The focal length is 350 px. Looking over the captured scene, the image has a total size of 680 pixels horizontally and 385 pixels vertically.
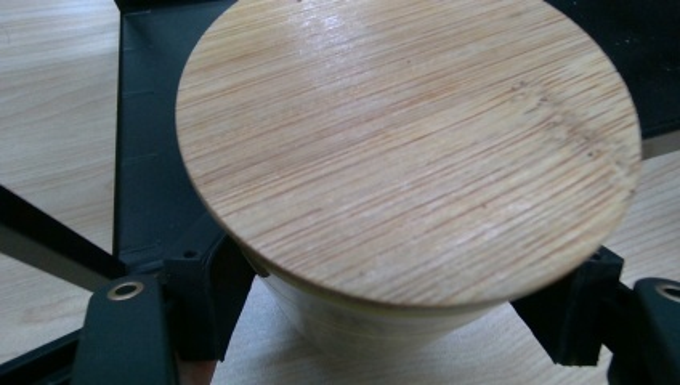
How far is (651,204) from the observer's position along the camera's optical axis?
173mm

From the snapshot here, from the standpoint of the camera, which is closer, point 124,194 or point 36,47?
point 124,194

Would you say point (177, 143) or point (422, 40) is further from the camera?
point (177, 143)

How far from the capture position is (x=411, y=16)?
7.0cm

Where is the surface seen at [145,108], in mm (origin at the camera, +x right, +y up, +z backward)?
(-104, 45, -184)

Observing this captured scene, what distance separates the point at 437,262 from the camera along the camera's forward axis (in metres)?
0.047

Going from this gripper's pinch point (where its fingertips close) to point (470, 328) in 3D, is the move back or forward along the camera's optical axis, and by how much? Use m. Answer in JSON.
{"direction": "forward", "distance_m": 0.026}

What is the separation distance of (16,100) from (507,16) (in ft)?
0.840

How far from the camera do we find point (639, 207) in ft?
0.562

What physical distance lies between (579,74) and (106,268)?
14.2 cm

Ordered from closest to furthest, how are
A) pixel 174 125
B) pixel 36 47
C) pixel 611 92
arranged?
pixel 611 92, pixel 174 125, pixel 36 47

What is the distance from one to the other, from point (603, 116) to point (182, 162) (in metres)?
0.161

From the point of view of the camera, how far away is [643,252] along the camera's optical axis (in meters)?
0.159

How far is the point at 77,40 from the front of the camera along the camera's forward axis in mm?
228

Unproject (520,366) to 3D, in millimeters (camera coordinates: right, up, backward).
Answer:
(69, -67, -133)

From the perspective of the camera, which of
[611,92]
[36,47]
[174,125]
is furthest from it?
[36,47]

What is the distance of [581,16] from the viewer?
0.239 meters

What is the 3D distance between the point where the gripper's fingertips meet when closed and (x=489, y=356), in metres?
0.078

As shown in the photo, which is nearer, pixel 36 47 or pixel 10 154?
pixel 10 154

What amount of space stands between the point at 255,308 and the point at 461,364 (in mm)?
84

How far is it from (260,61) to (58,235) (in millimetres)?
80

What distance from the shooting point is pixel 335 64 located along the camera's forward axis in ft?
0.211

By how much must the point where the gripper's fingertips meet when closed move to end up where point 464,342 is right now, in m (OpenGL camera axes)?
(0.040, -0.052, -0.024)

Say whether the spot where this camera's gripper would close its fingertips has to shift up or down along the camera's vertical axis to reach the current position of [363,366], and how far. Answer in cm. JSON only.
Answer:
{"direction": "down", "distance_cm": 5.9}

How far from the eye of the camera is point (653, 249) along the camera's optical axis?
160 mm

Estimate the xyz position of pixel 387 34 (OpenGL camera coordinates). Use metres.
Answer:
(0.009, 0.031, -0.068)

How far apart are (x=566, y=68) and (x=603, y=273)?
0.039 meters
